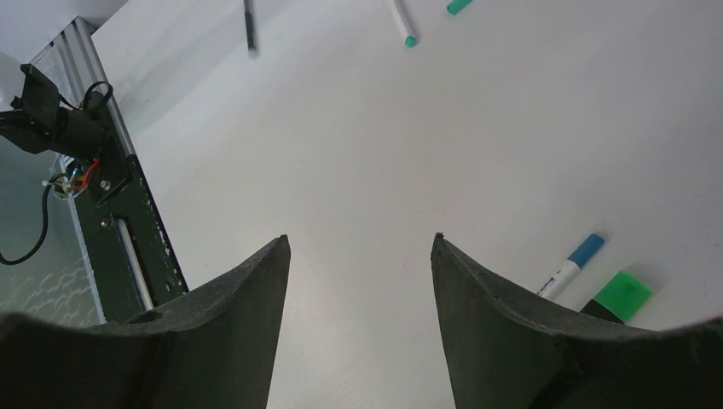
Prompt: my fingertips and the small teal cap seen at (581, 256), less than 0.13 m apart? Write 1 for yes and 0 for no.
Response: 0

